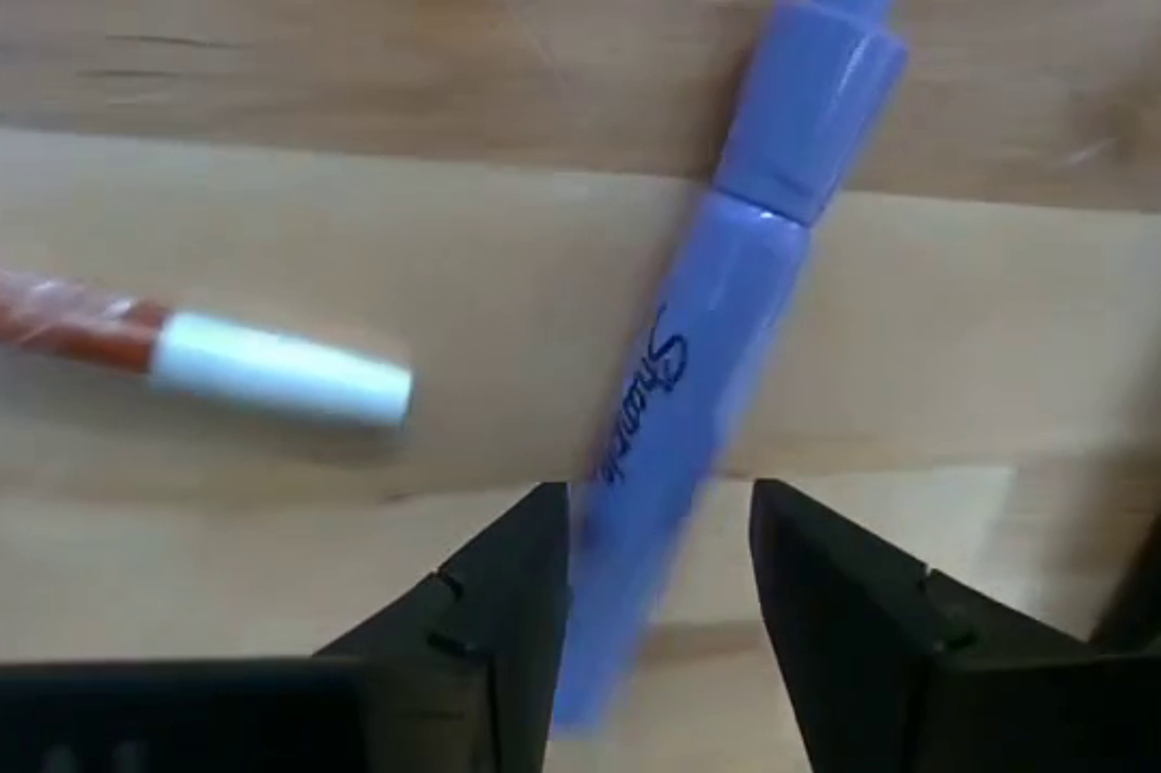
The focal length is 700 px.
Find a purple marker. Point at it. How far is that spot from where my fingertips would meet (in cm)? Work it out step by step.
Where the fingertips would meet: pixel (669, 507), depth ≈ 10.9 cm
Purple marker: pixel (830, 61), depth ≈ 8.9 cm
Ahead = object depth - fingertip depth = 8.9 - 10.9 = -2.0 cm
Right of the fingertips ≈ 1.9 cm
Down from the fingertips ≈ -6.1 cm
Distance = sqrt(ahead^2 + right^2 + down^2) = sqrt((-2.0)^2 + 1.9^2 + (-6.1)^2) = 6.7 cm
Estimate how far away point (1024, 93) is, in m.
0.113
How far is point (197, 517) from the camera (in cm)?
10.8
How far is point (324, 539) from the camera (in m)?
0.116
